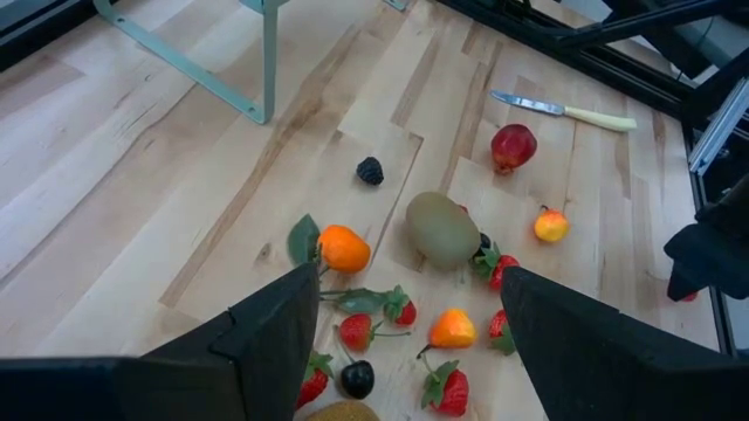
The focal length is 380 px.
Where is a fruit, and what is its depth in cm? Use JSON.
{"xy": [513, 142], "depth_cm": 40.3}
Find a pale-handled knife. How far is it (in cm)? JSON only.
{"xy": [614, 123], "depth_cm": 51.4}
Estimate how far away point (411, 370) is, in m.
0.29
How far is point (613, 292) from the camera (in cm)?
38.2
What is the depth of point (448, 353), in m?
0.30
